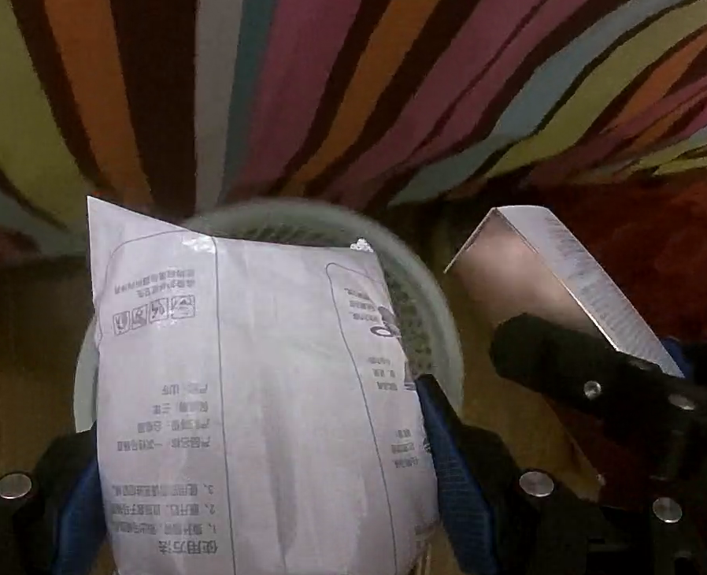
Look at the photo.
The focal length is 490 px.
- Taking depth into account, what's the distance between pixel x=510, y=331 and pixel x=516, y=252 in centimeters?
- ~2.2 cm
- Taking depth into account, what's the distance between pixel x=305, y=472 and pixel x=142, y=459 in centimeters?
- ~2.8 cm
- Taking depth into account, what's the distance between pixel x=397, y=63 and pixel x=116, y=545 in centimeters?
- ~16.4 cm
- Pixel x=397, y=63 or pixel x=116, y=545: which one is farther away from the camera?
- pixel x=397, y=63
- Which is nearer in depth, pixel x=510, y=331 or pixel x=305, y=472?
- pixel x=305, y=472
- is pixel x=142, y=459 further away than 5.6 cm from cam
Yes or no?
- yes
